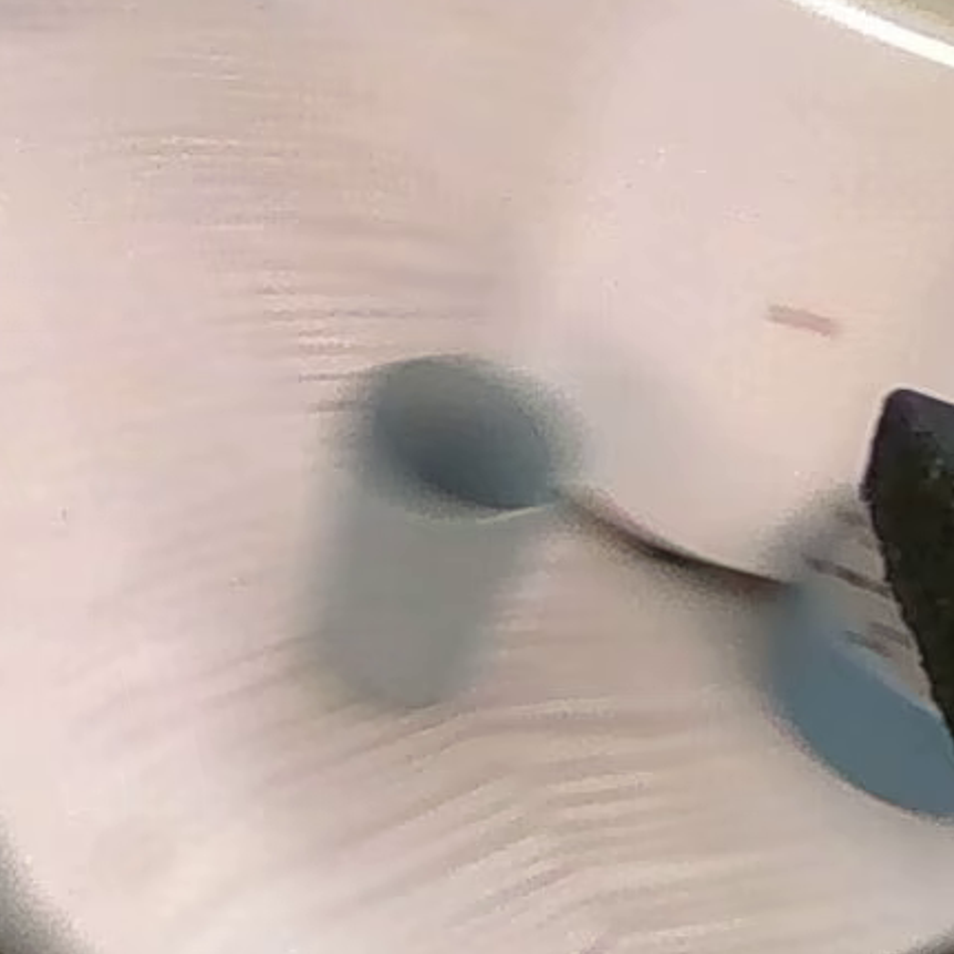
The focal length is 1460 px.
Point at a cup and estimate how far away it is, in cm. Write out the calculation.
Pixel: (454, 457)
Opposite edges: (334, 516), (531, 548)
Size in the image = √((531 - 334)² + (548 - 516)²) = 200 px
Actual size ≈ 6.3 cm
Distance = focal length · actual size / size in the image = 1460 · 6.3 / 200 = 46.0 cm
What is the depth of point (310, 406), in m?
0.66
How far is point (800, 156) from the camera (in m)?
0.48
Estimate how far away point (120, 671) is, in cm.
52.5
